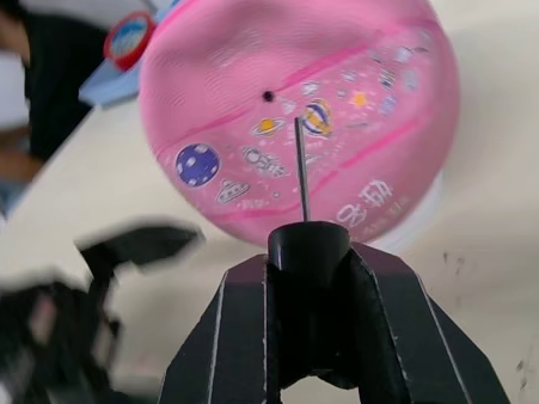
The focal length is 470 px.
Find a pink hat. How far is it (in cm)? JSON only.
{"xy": [326, 38], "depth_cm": 22.0}
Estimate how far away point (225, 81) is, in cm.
25.7
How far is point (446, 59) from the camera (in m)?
0.21
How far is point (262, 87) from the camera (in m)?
0.25
